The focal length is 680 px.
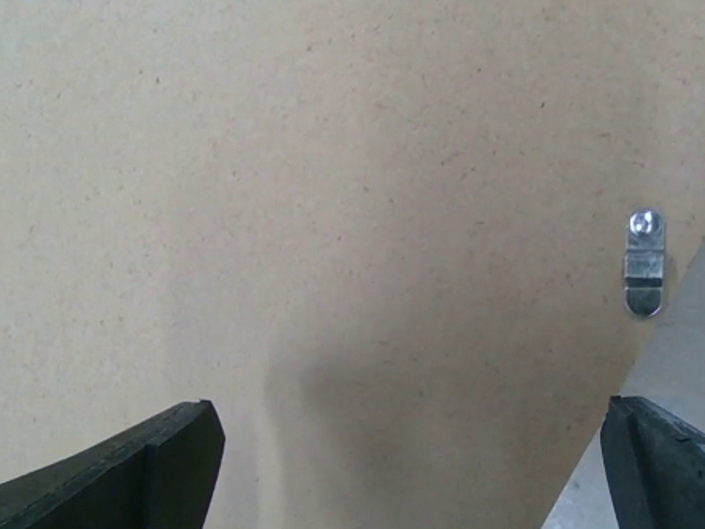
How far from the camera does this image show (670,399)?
34.9 cm

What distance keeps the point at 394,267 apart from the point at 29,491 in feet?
0.284

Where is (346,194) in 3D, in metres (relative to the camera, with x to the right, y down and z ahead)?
(-0.001, -0.016, 0.166)

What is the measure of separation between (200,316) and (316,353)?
3.7 centimetres

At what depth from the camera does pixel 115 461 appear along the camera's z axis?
0.358 ft

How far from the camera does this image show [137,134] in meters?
0.202

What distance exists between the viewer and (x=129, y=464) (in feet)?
0.366

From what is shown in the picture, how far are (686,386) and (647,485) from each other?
256mm

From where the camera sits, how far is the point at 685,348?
1.139 feet

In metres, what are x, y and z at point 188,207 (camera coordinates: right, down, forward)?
(-0.043, -0.015, 0.191)

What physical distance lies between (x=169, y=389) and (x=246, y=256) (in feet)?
0.142

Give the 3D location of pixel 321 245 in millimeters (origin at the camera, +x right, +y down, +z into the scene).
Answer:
(-7, -4, 169)

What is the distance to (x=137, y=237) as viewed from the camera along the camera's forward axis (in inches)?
7.86

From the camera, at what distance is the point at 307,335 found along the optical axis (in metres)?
0.170

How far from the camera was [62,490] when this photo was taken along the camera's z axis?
98 millimetres

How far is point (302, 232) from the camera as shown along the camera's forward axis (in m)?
0.172
